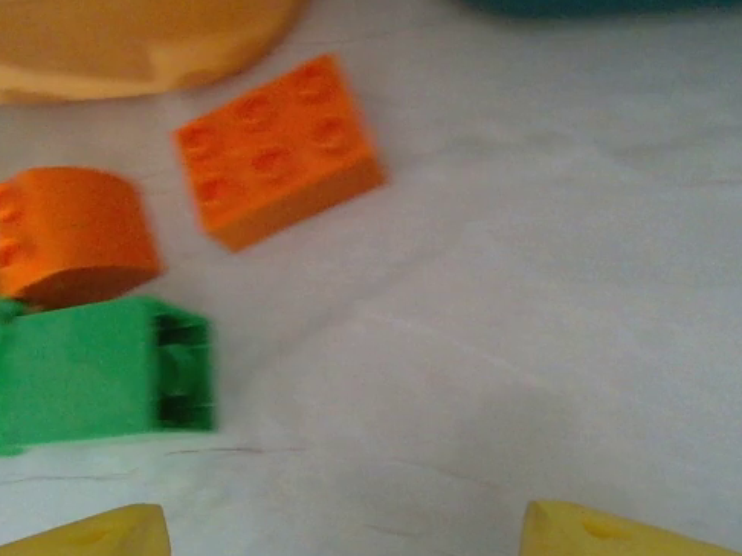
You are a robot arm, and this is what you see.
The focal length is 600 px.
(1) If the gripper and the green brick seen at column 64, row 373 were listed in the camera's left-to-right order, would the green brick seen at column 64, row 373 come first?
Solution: Yes.
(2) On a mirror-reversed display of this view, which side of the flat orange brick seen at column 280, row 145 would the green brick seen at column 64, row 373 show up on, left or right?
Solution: Right.
